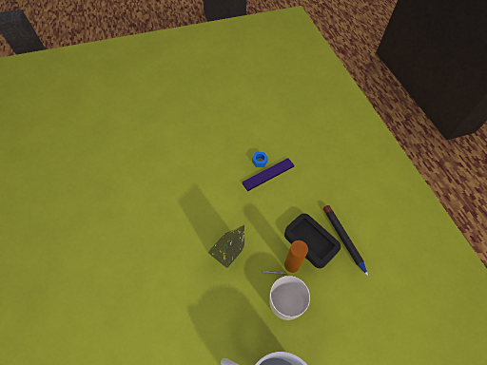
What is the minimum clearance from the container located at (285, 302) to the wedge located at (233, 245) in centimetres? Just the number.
7

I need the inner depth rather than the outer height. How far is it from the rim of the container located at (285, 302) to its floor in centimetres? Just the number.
4

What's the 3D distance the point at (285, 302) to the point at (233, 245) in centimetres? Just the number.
12

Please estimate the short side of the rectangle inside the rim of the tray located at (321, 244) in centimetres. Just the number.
3

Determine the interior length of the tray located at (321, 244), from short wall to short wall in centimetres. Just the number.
6

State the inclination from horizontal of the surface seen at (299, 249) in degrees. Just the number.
0

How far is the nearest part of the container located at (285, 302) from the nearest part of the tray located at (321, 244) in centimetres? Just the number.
4

